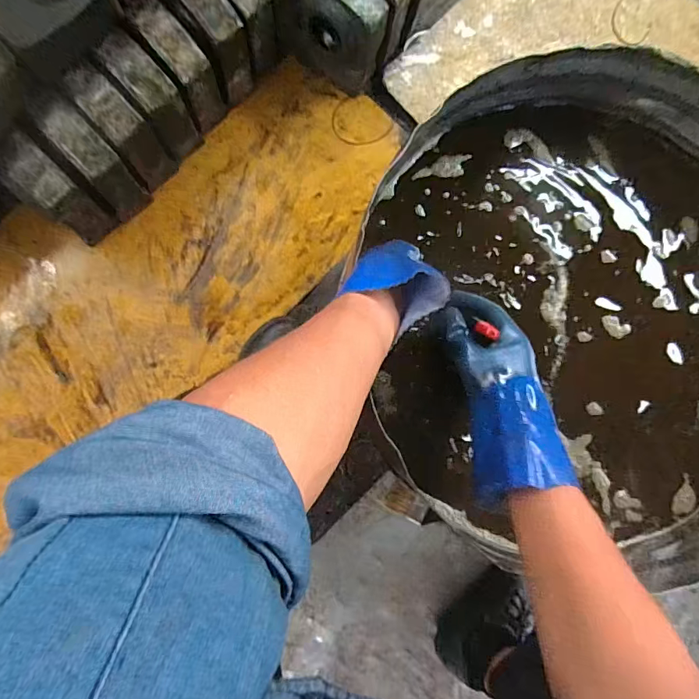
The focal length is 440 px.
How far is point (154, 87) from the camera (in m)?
0.76
